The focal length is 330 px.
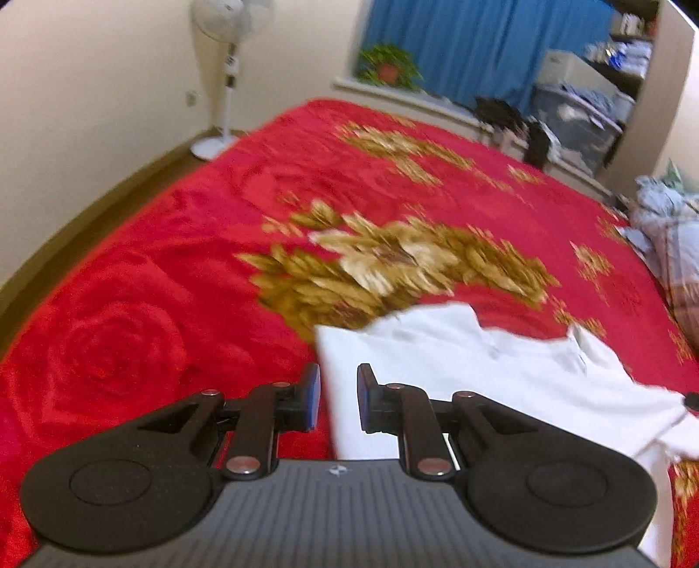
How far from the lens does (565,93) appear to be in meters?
1.404

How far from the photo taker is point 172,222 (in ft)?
1.254

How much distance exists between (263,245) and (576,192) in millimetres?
1597

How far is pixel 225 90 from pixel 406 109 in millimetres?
1043

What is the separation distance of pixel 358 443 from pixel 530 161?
2026 millimetres

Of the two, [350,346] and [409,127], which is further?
[409,127]

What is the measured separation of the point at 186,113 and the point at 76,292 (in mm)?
1677

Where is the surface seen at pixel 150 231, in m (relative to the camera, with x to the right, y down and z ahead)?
(-0.244, -0.077, 0.361)

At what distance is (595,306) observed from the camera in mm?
489

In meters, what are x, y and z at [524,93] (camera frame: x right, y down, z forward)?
(1.411, -1.525, 1.863)

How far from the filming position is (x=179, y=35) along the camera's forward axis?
3.582 feet

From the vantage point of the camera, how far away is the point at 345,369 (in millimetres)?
255

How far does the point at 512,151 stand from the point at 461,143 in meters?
0.795

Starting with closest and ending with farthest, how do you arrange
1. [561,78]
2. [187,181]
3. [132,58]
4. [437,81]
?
[187,181]
[132,58]
[561,78]
[437,81]

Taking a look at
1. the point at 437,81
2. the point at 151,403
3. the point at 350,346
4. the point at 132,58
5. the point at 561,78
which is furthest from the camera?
the point at 437,81

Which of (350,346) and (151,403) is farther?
(350,346)

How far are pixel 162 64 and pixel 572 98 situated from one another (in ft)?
7.625

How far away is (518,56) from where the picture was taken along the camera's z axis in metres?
1.673

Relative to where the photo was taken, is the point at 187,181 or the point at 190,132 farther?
the point at 190,132

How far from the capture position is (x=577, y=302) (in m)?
0.480

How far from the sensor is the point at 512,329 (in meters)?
0.377

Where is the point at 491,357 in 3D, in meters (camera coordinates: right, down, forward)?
(0.150, 0.065, 0.295)

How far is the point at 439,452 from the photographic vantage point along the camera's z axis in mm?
64
